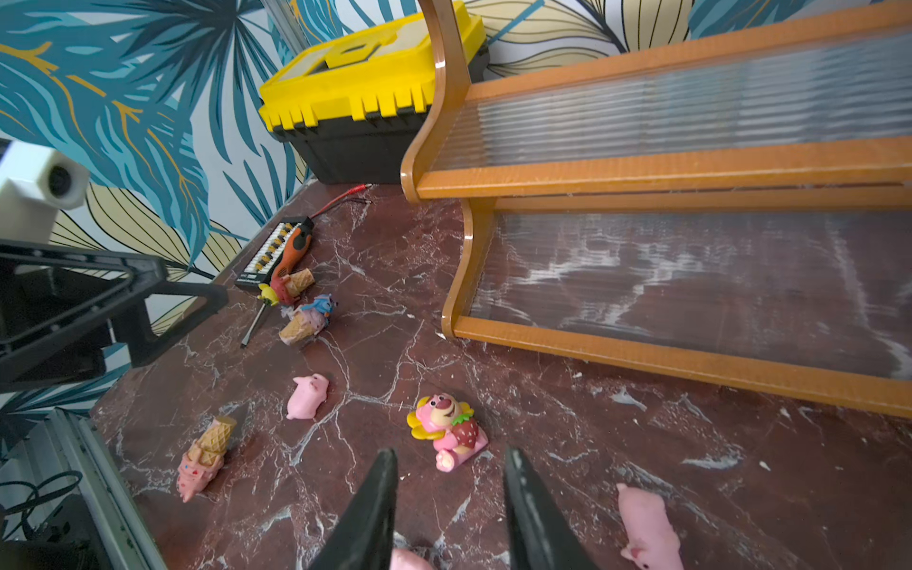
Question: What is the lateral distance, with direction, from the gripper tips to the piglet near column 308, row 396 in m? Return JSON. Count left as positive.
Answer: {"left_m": 0.148}

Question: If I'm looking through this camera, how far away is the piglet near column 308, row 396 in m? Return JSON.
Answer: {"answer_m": 0.336}

